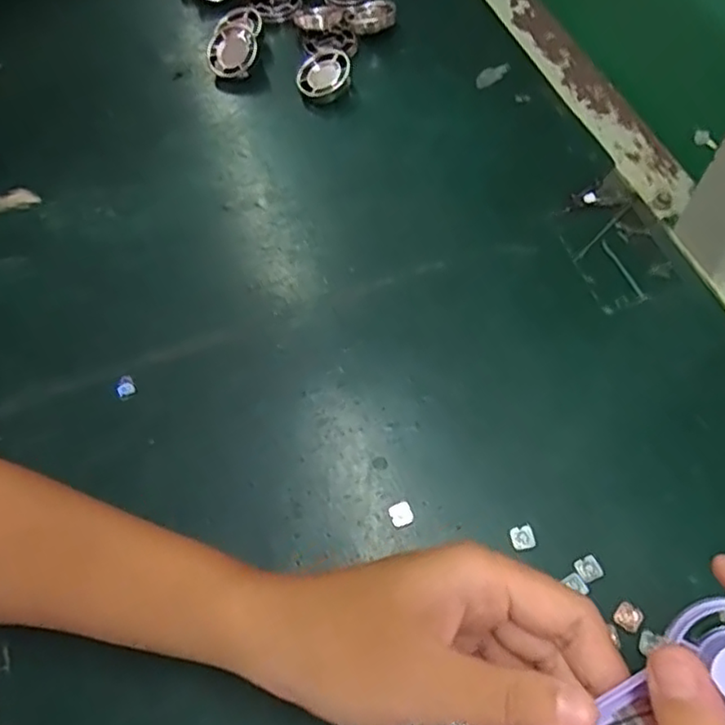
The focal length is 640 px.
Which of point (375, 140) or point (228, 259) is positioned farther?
point (375, 140)

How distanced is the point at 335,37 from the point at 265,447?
319 mm

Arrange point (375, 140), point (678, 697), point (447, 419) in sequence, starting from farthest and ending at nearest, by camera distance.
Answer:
1. point (375, 140)
2. point (447, 419)
3. point (678, 697)

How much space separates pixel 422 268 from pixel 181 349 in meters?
0.144

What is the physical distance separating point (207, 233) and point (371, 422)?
16.2cm

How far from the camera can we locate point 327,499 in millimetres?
311

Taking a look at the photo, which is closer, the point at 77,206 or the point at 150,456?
the point at 150,456

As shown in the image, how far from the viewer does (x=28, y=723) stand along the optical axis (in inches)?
10.79

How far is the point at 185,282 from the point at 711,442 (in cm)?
29.5

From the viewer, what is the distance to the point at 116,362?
14.02 inches

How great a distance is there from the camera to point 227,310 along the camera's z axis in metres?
0.369

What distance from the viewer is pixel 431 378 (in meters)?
0.341

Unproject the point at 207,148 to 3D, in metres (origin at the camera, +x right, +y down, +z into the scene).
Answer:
(-0.104, -0.143, 0.431)

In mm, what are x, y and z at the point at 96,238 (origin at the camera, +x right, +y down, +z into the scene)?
(-167, -77, 404)

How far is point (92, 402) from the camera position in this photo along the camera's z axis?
1.130 feet

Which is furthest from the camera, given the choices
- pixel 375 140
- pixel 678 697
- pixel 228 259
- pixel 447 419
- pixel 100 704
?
pixel 375 140

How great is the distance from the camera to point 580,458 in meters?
0.313

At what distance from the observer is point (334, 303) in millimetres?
369

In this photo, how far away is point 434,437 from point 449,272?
102 millimetres

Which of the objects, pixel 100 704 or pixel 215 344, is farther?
pixel 215 344

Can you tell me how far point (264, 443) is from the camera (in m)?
0.332

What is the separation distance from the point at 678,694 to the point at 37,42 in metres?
0.795

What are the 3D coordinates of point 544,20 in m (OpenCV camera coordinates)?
(0.140, -0.263, 0.497)
